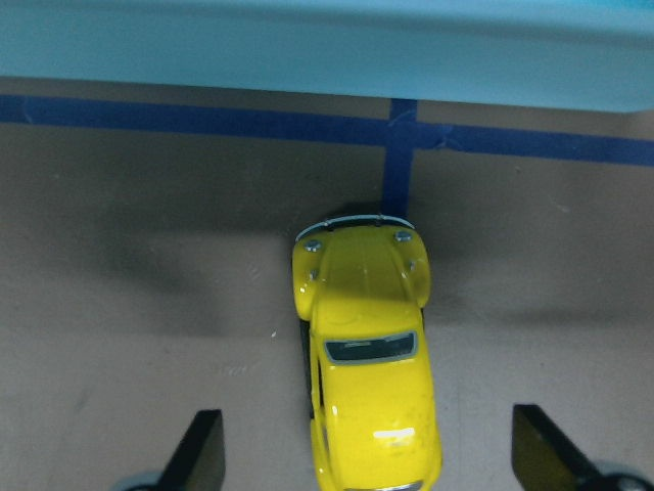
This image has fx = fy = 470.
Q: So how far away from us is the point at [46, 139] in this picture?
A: 17.4cm
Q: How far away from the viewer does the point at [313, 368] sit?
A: 16.3cm
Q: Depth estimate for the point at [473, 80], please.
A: 13.7cm
